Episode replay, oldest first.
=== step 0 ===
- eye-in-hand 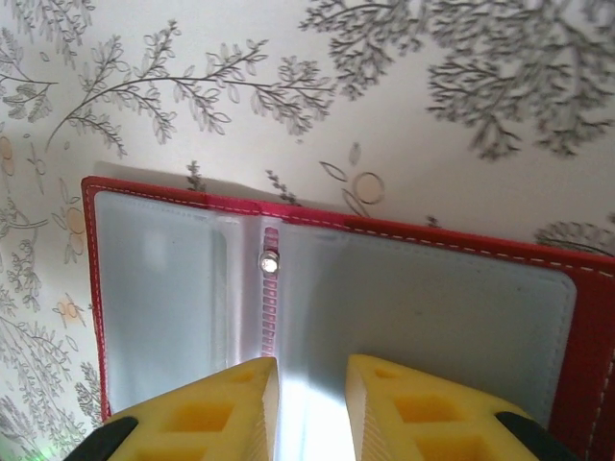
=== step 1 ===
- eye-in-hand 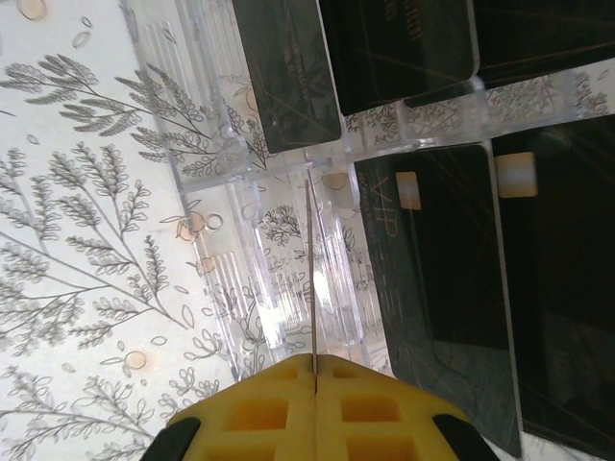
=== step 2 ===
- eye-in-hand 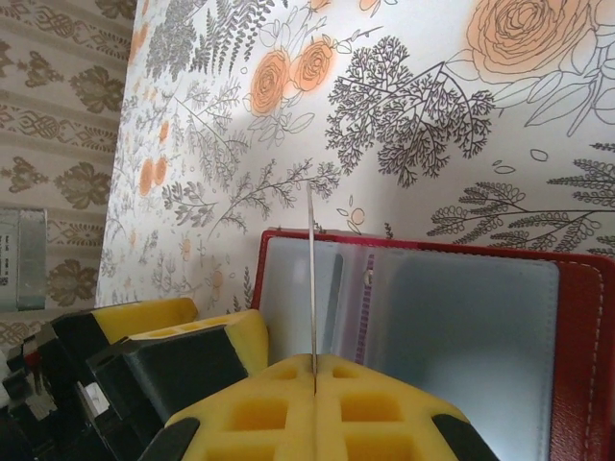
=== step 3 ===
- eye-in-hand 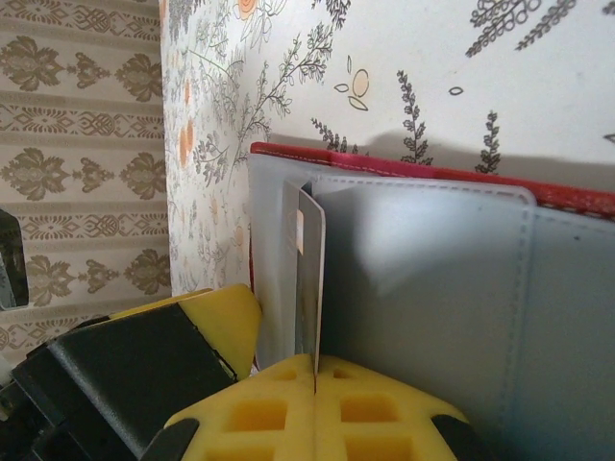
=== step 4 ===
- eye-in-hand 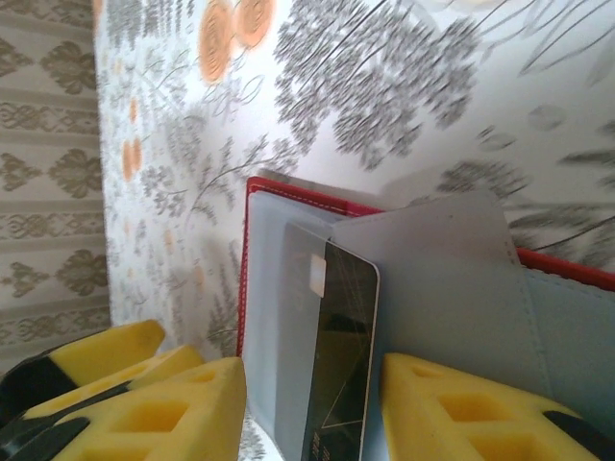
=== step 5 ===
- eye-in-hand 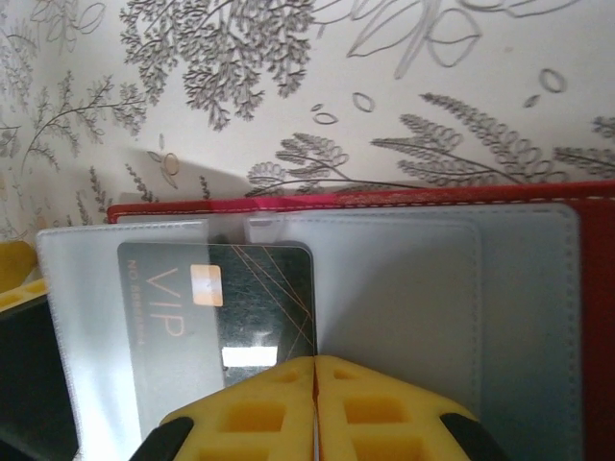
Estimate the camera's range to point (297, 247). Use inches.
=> Around 3.5 in
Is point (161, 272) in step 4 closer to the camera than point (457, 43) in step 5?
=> No
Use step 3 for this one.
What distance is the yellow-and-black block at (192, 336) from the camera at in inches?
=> Around 4.7 in
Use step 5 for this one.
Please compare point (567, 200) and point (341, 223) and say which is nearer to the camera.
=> Point (567, 200)
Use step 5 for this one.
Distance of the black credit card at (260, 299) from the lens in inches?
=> Around 3.8 in
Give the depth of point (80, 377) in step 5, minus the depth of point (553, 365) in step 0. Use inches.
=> 1.9 in
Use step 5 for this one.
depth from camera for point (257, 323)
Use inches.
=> Around 3.8 in
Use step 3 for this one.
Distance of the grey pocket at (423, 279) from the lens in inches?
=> Around 3.0 in
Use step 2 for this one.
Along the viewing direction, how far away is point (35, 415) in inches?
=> Around 5.3 in
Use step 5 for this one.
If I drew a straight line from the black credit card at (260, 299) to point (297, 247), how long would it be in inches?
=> Around 0.7 in
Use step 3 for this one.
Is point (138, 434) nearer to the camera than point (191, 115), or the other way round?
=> Point (138, 434)
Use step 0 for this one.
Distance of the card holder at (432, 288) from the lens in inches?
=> Around 3.2 in
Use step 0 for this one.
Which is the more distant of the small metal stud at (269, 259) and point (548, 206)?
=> The small metal stud at (269, 259)
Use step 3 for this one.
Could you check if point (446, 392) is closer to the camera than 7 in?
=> Yes
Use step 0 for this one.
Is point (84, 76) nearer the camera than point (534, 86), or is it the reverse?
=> Point (534, 86)
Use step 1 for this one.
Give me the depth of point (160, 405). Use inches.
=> Around 6.9 in
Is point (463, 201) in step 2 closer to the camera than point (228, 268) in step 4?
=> Yes
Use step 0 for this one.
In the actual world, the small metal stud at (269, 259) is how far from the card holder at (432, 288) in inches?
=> Around 1.7 in
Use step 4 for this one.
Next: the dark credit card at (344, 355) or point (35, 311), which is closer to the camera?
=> The dark credit card at (344, 355)
